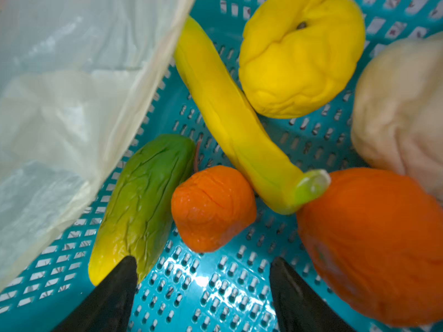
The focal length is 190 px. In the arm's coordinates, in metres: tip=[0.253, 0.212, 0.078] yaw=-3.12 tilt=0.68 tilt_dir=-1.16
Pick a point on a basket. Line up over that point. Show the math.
Basket: at (227, 287)
Going straight down, the gripper lands at: (208, 258)
Gap right in the image ~ 0.002 m
Gap up in the image ~ -0.035 m
Image right, in the arm's axes = (cos(yaw), sin(yaw)) = (cos(-3.12), sin(-3.12)) = (-1.000, -0.022)
Image up, in the arm's axes = (-sin(yaw), cos(yaw)) = (0.022, -1.000)
Move = gap right * image right + gap up * image up = 0.002 * (-1.000, -0.022) + (-0.035) * (0.022, -1.000) = (-0.003, 0.035) m
New position = tip + move = (0.253, 0.212) + (-0.003, 0.035) = (0.250, 0.247) m
Distance to move = sqrt((-0.003)**2 + 0.035**2) = 0.035 m
Lined up before the move (within 0.02 m)? 0.035 >= 0.02, so no
